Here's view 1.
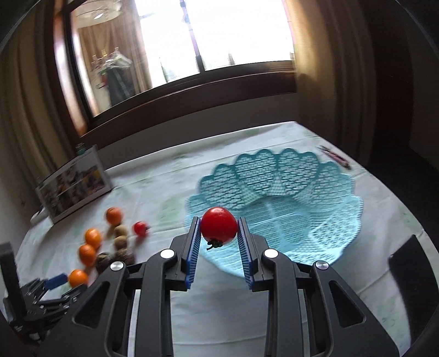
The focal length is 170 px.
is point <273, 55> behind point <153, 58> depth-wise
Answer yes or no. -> no
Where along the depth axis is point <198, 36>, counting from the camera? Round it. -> Around 59 cm.
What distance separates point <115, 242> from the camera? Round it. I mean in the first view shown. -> I'd estimate 23 cm.
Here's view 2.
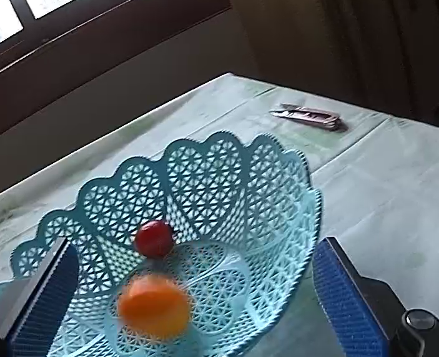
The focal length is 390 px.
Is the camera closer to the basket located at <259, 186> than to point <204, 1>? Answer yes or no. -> yes
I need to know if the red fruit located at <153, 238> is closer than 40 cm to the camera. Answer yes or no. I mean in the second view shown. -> yes
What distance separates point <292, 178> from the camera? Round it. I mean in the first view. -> It's about 25 cm away.
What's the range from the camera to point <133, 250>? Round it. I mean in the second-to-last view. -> Around 23 cm.
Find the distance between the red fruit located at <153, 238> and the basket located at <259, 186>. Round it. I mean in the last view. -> Around 8 cm.
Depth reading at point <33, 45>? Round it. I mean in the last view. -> Point <33, 45> sits about 76 cm away.
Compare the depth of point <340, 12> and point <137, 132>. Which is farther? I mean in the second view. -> Point <340, 12> is further away.
